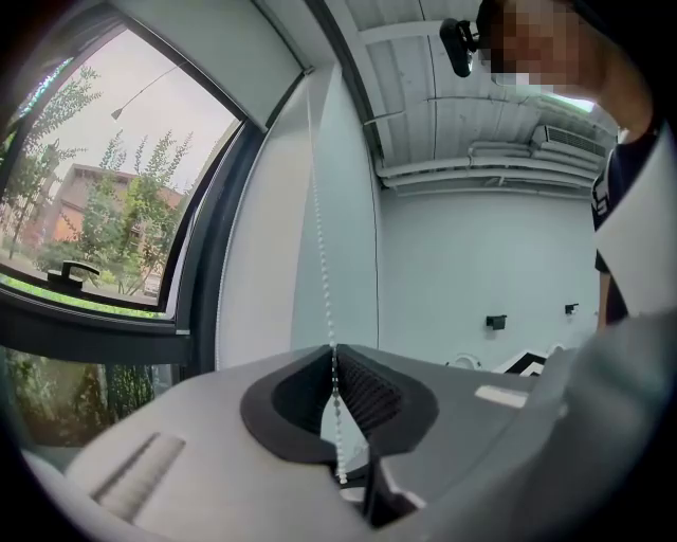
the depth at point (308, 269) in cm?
26.7 centimetres

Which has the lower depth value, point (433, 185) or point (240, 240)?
point (240, 240)

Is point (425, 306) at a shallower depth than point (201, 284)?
no

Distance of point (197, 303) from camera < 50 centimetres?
yes

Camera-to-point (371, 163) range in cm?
142.2 centimetres

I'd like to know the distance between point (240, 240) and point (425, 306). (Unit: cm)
163.9 centimetres

